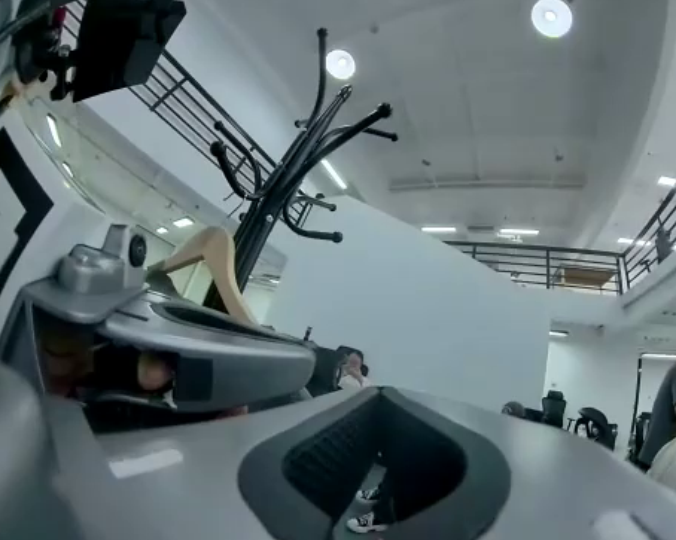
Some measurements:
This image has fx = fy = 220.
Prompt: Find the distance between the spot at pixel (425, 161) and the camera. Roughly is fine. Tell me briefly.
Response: About 4.8 m from the camera.

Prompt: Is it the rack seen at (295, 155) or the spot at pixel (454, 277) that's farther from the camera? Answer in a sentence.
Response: The spot at pixel (454, 277) is more distant.

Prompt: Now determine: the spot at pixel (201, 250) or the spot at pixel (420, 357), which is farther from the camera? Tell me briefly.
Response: Probably the spot at pixel (420, 357).

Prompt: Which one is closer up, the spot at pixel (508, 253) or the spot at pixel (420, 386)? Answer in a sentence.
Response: The spot at pixel (420, 386) is closest.

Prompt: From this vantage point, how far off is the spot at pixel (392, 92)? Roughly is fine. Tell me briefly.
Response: 3.6 m or so.

